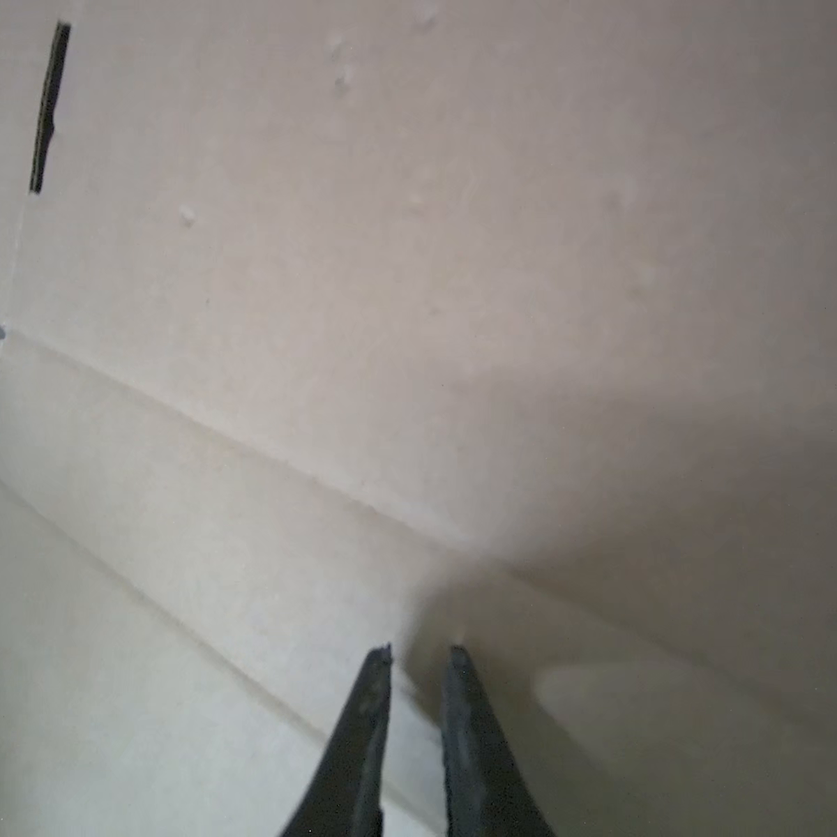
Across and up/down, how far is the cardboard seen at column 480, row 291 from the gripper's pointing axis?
right by 0.6 inches, up by 2.6 inches
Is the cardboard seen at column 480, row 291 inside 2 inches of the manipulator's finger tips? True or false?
false
